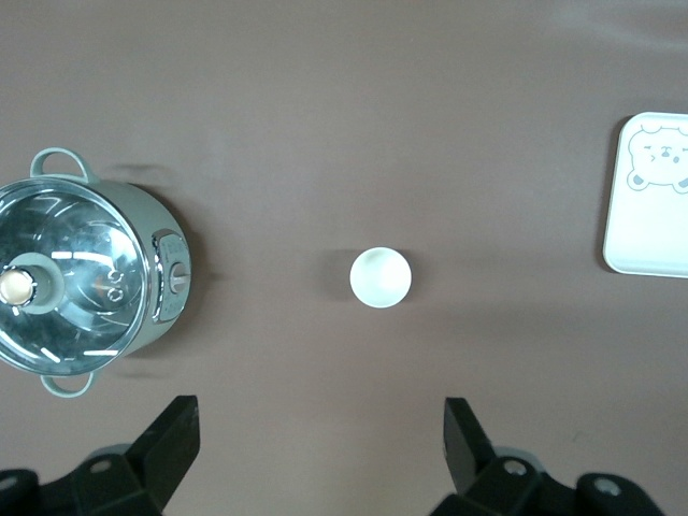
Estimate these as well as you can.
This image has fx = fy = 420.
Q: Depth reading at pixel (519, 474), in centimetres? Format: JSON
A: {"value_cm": 10.2}
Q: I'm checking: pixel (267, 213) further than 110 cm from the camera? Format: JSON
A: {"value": false}
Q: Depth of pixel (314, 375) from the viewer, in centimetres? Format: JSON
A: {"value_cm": 63.5}
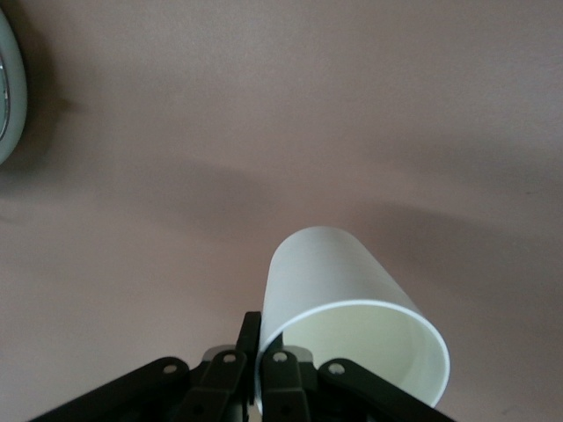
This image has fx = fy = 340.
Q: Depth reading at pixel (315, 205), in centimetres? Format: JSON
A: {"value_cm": 34.5}
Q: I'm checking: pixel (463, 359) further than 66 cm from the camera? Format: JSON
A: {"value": false}
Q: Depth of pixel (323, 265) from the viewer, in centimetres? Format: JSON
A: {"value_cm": 15.3}
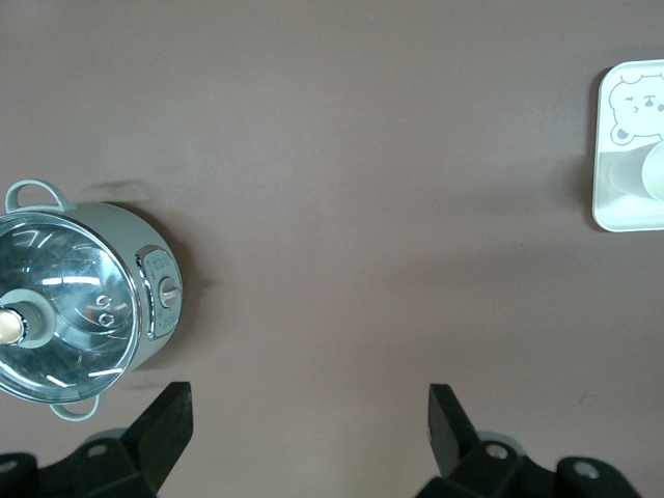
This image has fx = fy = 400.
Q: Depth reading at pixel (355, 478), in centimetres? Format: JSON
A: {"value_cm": 65.1}
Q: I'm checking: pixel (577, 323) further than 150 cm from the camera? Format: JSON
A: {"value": false}
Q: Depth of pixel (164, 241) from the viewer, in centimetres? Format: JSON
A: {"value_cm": 56.8}
